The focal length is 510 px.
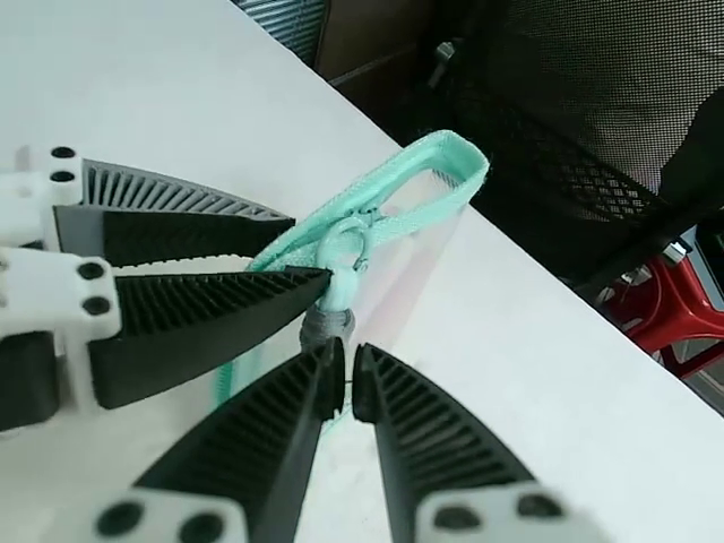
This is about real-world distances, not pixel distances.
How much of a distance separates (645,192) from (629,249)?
9.4cm

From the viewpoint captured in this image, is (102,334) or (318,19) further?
(318,19)

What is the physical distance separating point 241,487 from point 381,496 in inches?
11.16

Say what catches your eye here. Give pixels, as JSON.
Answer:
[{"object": "black mesh chair", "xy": [566, 126]}]

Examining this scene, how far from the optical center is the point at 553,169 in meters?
0.732

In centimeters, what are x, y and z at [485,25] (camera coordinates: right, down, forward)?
(15.0, -33.1, 68.9)

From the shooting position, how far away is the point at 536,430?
16.36 inches

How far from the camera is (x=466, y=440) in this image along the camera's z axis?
9.5 cm

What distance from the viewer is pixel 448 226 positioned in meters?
0.488

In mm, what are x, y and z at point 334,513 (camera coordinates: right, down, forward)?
(-25, 152, 324)

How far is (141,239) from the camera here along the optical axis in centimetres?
15.7

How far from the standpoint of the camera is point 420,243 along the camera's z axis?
46.0 centimetres

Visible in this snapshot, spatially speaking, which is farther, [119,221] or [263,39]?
[263,39]

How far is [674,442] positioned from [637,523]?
0.100 m

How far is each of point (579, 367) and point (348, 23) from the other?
105.2cm

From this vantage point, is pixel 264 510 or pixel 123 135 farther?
pixel 123 135

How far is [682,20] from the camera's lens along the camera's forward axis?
562 millimetres

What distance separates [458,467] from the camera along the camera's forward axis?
0.288 ft
